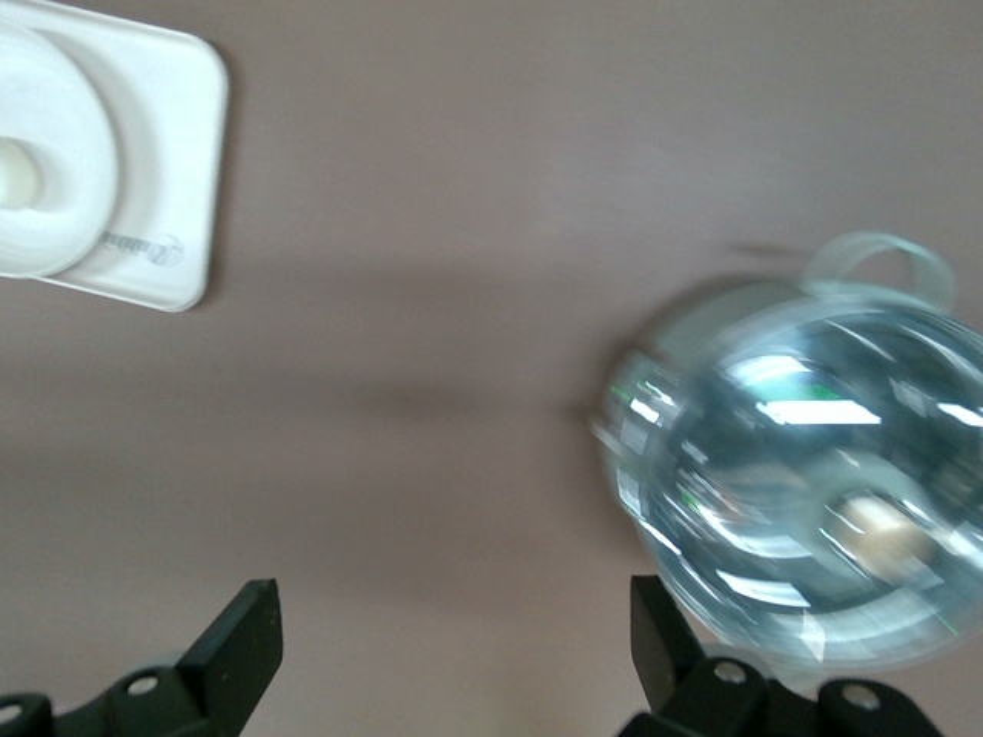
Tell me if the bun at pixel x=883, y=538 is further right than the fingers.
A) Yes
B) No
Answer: A
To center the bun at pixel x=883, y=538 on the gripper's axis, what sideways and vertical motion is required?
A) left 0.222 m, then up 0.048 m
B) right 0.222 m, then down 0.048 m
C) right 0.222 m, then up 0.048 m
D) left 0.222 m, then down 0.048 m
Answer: B
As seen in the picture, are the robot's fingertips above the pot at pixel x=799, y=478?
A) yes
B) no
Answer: B
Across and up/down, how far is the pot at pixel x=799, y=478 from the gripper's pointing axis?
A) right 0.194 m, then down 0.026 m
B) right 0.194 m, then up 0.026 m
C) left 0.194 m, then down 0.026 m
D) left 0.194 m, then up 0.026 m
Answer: A
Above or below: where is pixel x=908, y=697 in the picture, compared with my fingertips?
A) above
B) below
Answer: B
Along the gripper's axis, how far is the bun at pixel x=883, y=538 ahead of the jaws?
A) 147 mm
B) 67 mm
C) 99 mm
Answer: A
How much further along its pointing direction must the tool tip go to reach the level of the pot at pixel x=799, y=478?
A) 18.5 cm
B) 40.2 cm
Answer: A
